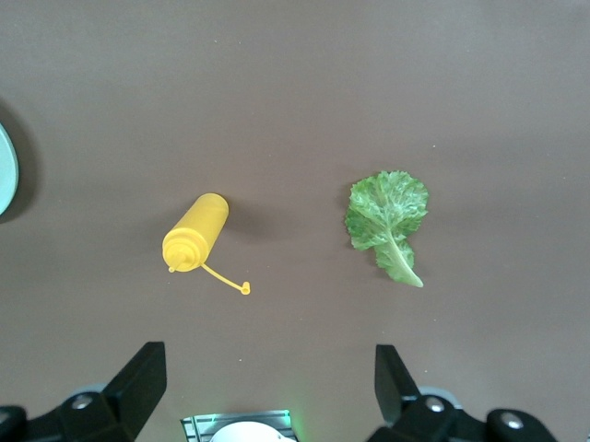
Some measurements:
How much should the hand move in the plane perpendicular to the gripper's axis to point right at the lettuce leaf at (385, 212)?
0.13 meters to the right, 0.04 meters up
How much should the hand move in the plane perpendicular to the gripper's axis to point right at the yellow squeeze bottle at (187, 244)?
0.10 meters to the left, 0.02 meters up
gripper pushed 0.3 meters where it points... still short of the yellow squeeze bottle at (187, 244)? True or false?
False
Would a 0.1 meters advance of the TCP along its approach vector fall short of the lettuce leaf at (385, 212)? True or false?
True
